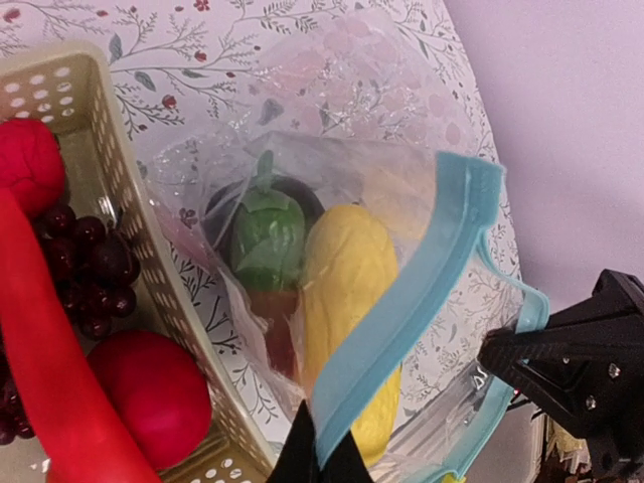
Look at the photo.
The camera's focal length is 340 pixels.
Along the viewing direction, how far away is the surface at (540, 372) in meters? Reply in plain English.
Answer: The surface at (540, 372) sits about 0.133 meters away.
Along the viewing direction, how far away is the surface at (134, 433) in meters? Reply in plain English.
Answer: The surface at (134, 433) sits about 0.130 meters away.
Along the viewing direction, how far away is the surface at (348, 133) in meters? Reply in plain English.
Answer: The surface at (348, 133) sits about 0.337 meters away.
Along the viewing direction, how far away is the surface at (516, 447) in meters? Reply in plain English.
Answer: The surface at (516, 447) sits about 0.548 meters away.
